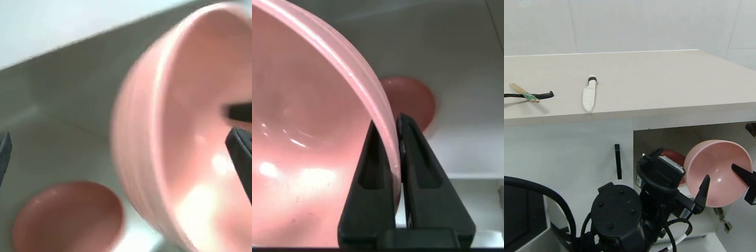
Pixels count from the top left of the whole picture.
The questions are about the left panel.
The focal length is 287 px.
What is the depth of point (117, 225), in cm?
42.0
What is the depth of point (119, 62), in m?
0.48
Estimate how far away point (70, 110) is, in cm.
65.1
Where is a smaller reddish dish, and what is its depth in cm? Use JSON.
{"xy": [66, 223], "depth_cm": 43.1}
